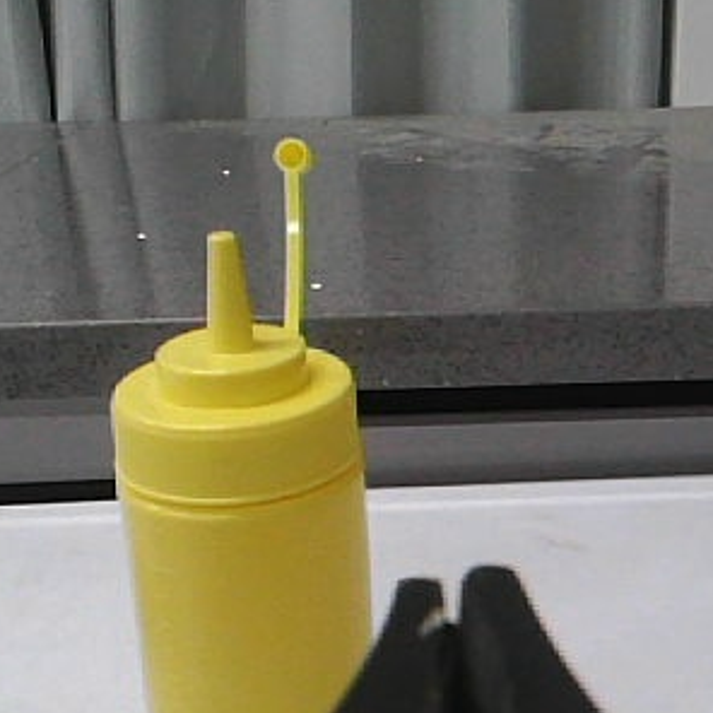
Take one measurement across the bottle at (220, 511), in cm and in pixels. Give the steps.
Real size ≈ 5.9 cm
Edges: (124, 524), (361, 494)
Size in pixels = √((361 − 124)² + (524 − 494)²) = 239 px
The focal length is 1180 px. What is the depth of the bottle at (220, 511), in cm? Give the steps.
Depth = focal length × real size / size in pixels = 1180 × 5.9 / 239 = 29.1 cm
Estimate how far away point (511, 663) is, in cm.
9.3
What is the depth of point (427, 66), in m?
1.23
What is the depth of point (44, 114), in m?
1.17
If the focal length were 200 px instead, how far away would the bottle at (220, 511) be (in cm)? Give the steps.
Depth = focal length × real size / size in pixels = 200 × 5.9 / 239 = 4.9 cm
